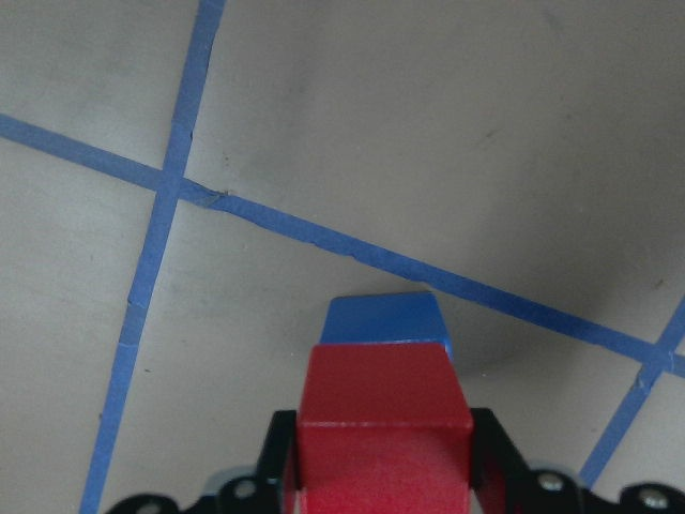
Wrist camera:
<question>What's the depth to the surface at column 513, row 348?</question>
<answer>23.1 cm</answer>
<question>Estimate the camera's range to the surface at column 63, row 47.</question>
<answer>20.6 cm</answer>
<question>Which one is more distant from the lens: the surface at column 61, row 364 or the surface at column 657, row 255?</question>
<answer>The surface at column 61, row 364</answer>
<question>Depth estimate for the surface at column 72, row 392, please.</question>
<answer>25.3 cm</answer>
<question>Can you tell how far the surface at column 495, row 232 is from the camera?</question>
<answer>21.7 cm</answer>
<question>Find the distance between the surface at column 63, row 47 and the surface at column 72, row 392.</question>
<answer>16.4 cm</answer>
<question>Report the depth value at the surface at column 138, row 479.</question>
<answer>26.5 cm</answer>
